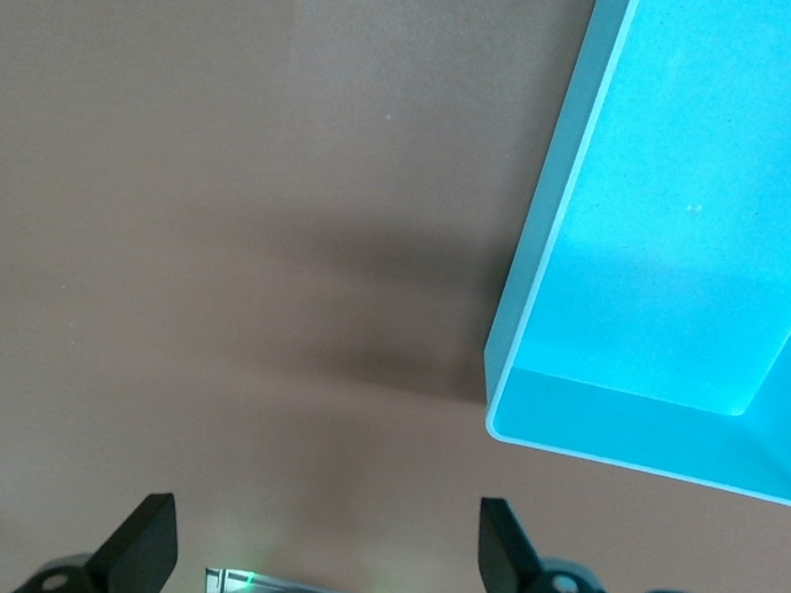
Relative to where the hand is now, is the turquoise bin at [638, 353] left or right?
right
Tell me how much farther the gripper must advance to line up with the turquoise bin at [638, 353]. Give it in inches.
around 9.6 inches
